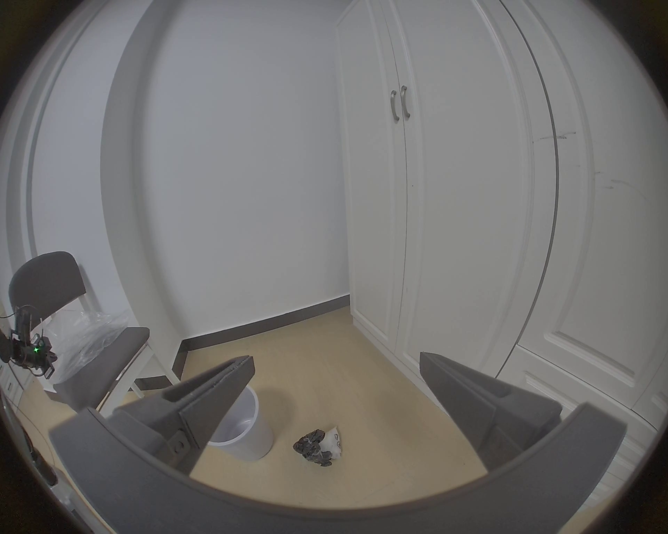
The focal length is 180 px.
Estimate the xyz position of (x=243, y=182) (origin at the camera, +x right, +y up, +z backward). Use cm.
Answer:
(-45.6, 43.0, -79.6)

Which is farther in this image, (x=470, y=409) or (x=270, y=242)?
(x=270, y=242)

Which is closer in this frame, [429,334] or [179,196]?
[429,334]

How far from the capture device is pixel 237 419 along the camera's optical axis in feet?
1.654

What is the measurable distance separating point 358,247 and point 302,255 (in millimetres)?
370

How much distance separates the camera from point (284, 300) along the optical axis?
1089mm

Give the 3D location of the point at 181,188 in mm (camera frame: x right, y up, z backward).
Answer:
(-744, 385, -660)

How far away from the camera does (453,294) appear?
17.49 inches

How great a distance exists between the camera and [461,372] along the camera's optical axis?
6.0cm

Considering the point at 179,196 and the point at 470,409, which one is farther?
the point at 179,196

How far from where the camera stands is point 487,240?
33.0 centimetres

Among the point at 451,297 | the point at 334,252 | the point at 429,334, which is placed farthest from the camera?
the point at 334,252

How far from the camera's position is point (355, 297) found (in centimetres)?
99.0

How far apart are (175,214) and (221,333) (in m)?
0.724

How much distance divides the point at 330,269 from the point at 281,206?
50.2cm

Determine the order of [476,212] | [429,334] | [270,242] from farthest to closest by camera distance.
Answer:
[270,242]
[429,334]
[476,212]

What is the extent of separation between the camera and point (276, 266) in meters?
1.009

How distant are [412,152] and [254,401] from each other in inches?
36.79

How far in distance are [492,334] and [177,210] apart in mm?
1297

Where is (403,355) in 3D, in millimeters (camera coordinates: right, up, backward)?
(296, -374, -691)

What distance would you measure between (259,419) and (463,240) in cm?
73.5

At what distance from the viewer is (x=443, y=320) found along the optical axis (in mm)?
487

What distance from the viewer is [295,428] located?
0.524 metres
